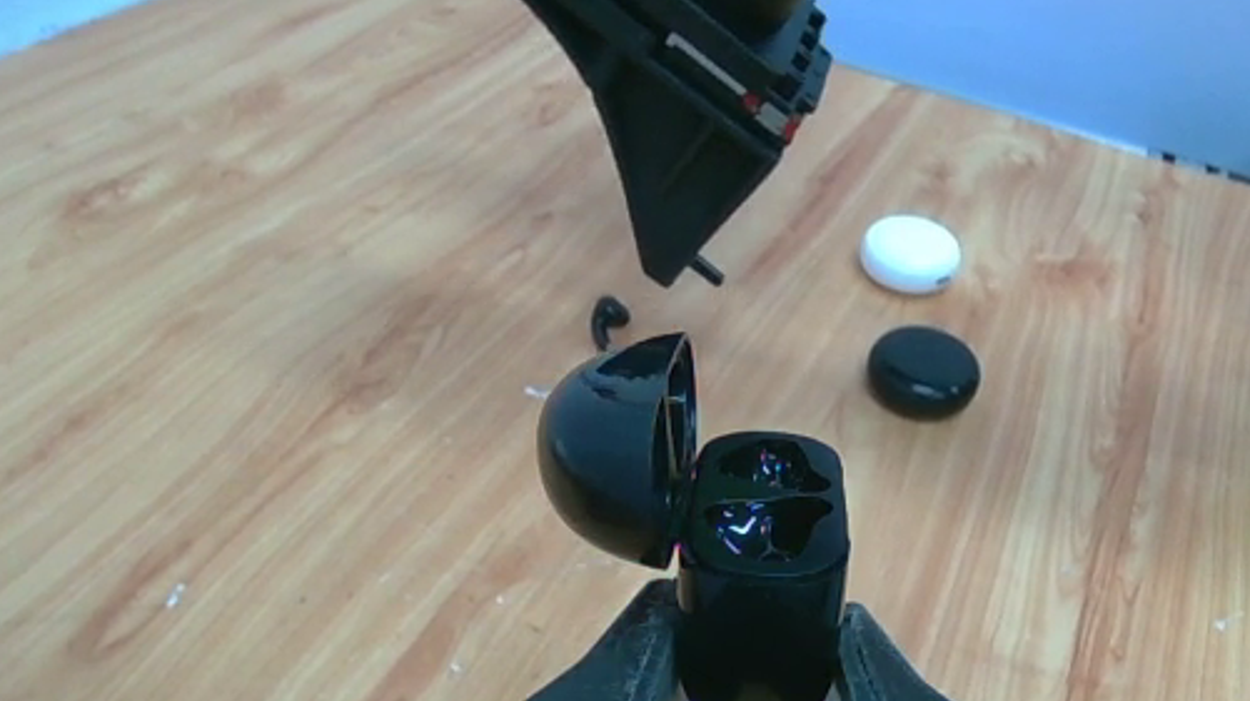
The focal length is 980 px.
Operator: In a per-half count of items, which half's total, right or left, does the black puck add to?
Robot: right
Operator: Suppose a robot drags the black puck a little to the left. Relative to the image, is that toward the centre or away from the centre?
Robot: toward the centre
